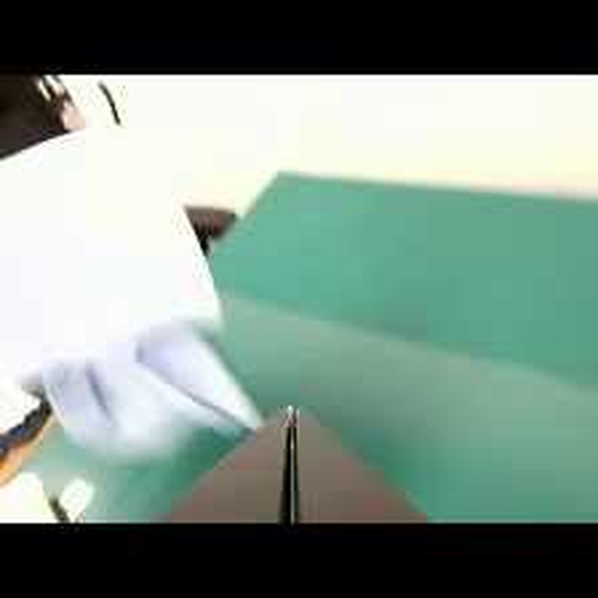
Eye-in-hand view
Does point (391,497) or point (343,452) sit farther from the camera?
Point (343,452), by depth.
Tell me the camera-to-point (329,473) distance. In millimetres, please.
Point (329,473) sits about 126 millimetres away.
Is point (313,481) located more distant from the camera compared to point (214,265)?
no
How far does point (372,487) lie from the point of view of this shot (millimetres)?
120 millimetres from the camera.
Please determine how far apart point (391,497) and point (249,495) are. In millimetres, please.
27 millimetres or so.
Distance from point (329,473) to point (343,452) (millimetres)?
13 millimetres
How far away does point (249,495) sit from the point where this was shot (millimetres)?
The depth is 114 millimetres.
